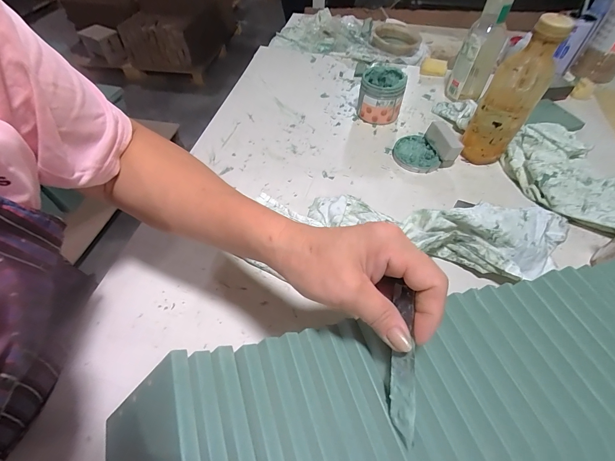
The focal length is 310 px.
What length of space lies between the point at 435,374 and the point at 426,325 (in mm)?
52

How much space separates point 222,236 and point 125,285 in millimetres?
217

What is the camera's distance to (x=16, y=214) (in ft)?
0.624

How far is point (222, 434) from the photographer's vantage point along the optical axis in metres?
0.207

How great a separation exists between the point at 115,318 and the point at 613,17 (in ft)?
3.593

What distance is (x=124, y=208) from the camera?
0.995 ft

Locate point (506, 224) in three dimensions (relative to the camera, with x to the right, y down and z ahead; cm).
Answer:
(24.1, -0.7, 38.1)

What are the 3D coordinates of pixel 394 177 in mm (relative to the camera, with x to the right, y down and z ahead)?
(145, -89, 523)

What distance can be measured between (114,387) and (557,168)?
0.645 meters

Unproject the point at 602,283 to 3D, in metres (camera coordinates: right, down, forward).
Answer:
(0.253, 0.046, 0.269)

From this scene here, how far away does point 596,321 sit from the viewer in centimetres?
25.0

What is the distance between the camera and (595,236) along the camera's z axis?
44.4 cm

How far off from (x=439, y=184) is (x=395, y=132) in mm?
151

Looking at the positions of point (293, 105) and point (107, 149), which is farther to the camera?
point (293, 105)

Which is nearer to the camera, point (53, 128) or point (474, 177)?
point (53, 128)

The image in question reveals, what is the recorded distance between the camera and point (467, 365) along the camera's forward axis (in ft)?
0.763

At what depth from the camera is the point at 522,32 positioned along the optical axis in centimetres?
85.5

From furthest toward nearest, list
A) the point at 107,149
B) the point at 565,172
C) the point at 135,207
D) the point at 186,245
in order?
1. the point at 565,172
2. the point at 186,245
3. the point at 135,207
4. the point at 107,149

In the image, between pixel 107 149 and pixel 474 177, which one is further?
pixel 474 177

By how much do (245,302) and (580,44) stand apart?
93.4 centimetres

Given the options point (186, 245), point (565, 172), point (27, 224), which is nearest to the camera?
point (27, 224)

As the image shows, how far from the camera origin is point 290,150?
56.2 centimetres

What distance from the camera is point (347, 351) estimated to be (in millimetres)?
233
